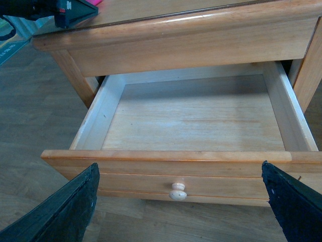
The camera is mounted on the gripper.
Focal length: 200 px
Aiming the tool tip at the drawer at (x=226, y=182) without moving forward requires 3 inches to the right and 5 inches down.
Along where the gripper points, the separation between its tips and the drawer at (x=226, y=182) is 4 inches.
